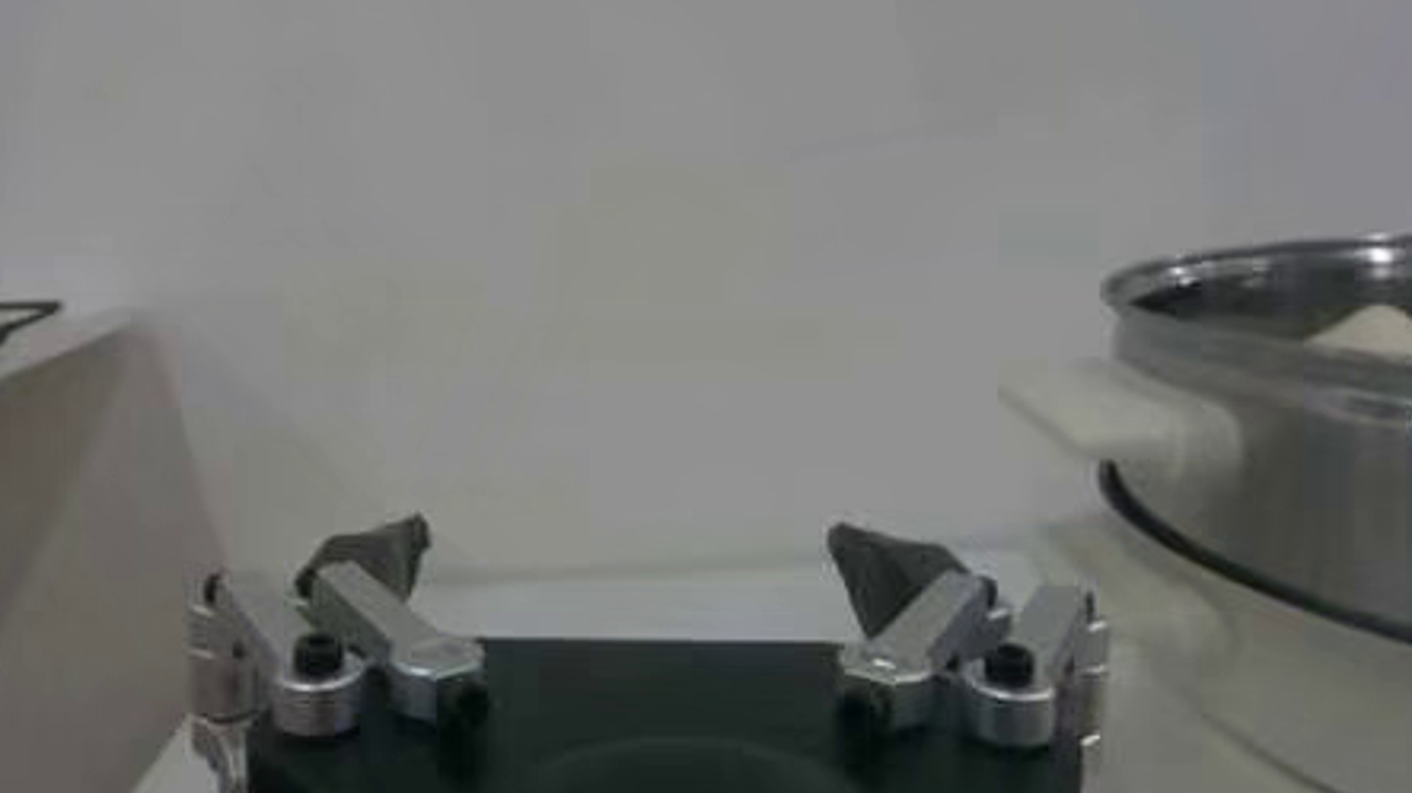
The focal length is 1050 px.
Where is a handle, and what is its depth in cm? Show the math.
Location: (1133, 425)
Edges: (1013, 379), (1242, 460)
Size in pixels = sqrt((1242 - 1013)^2 + (460 - 379)^2) = 243 px
Physical size: about 7.8 cm
Depth = focal length * physical size / size in pixels = 1050 * 7.8 / 243 = 33.7 cm
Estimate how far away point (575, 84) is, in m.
0.673
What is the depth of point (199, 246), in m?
0.696
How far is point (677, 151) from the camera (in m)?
0.675
